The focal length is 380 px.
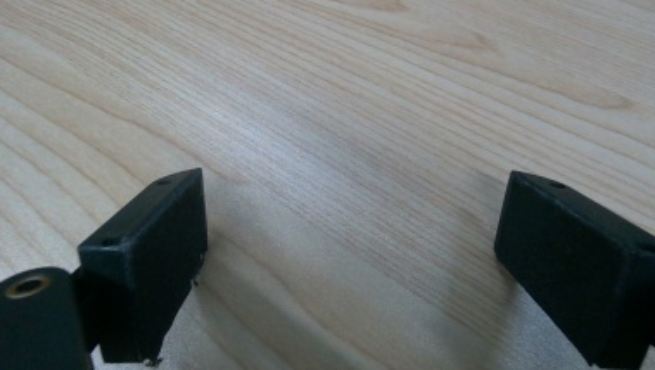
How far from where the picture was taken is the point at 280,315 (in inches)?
3.74

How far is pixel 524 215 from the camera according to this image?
0.083 m

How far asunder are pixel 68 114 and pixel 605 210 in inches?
5.80

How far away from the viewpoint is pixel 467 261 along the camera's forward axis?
103 mm

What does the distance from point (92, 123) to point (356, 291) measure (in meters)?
0.098

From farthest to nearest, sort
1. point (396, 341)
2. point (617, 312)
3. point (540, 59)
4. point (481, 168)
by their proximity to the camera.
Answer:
point (540, 59) → point (481, 168) → point (396, 341) → point (617, 312)

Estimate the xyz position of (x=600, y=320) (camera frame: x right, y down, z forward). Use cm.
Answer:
(4.5, 2.2, 6.4)

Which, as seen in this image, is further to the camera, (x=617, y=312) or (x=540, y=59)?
(x=540, y=59)

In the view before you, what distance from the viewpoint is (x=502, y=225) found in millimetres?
96

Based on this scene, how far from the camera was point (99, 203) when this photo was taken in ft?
0.348

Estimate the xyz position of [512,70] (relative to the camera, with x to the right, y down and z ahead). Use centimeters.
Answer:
(6.5, -4.0, 13.3)

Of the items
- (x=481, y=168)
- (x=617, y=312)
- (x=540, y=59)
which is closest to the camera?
(x=617, y=312)

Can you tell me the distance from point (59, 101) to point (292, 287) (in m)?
0.100

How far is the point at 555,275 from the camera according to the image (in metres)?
0.074

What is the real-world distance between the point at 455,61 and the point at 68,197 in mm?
133

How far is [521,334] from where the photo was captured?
95 mm

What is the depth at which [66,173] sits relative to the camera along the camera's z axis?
110 mm

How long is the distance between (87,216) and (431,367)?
100mm

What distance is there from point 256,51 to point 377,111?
0.050 m

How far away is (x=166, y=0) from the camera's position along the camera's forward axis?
144 mm

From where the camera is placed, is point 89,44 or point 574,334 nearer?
point 574,334

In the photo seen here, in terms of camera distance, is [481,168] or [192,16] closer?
[481,168]

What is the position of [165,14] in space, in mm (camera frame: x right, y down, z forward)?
(-63, -66, 140)
